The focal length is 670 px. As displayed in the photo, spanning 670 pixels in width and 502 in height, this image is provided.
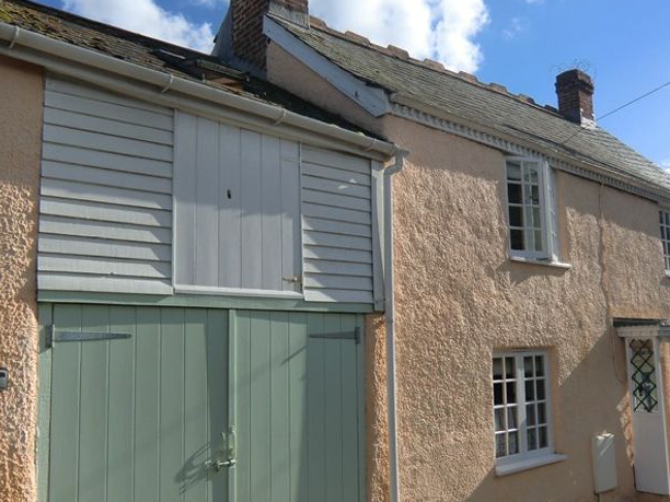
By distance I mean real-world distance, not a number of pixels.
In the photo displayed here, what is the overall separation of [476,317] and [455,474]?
1856 millimetres

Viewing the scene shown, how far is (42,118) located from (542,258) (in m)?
6.89

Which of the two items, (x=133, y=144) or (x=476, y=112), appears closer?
(x=133, y=144)

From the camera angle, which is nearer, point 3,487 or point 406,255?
point 3,487

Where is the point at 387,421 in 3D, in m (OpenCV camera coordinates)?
(0.52, 1.73, 6.76)

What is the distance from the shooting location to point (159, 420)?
512 centimetres

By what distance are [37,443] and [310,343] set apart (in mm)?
2544

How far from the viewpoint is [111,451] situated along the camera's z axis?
484 centimetres

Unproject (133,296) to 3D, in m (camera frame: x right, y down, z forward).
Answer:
(-1.54, 0.35, 5.10)

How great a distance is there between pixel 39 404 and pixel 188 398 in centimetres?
114

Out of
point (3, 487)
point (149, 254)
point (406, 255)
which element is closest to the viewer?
point (3, 487)

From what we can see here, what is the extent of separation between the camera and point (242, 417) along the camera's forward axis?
18.5 ft

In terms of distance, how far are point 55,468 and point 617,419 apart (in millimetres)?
8463

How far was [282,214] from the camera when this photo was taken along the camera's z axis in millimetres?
6271

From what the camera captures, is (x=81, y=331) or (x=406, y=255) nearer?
(x=81, y=331)

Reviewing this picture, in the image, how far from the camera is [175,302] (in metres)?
5.32

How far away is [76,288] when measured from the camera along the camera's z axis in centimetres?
483

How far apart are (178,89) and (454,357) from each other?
433 centimetres

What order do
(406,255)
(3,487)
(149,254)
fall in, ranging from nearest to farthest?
1. (3,487)
2. (149,254)
3. (406,255)

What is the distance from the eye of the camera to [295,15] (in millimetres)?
9678

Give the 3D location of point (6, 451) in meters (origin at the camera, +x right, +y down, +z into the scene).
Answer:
(-2.18, 1.33, 4.39)

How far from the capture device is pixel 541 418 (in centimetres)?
920

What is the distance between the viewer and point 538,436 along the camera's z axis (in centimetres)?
905
